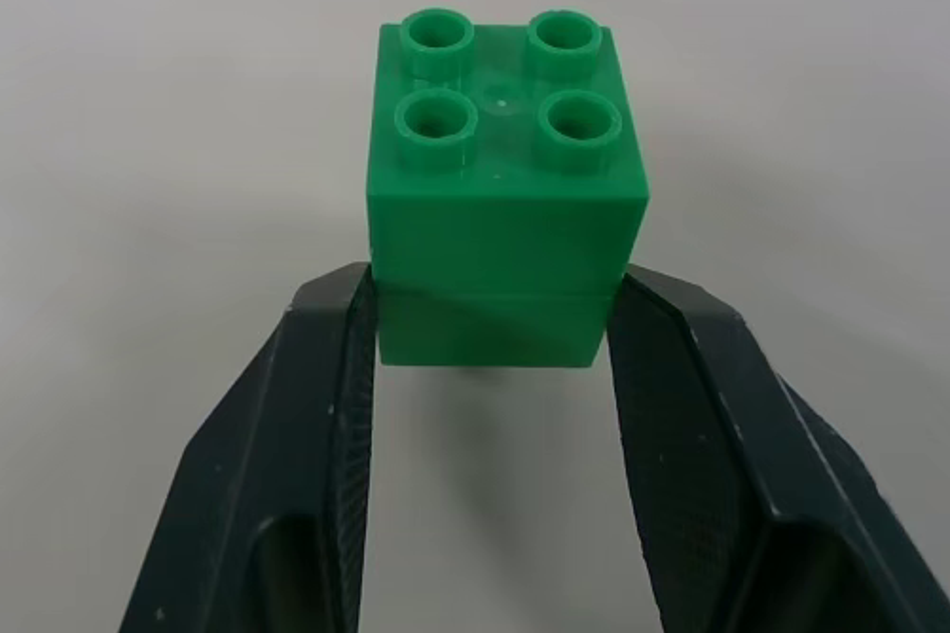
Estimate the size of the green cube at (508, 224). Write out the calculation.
Physical size: about 4.6 cm
Edge pixels: (508, 27), (508, 364)
Size in the image = 364 - 27 = 337 px
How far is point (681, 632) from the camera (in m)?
0.07
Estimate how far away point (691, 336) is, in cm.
7.3
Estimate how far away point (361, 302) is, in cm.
8.8
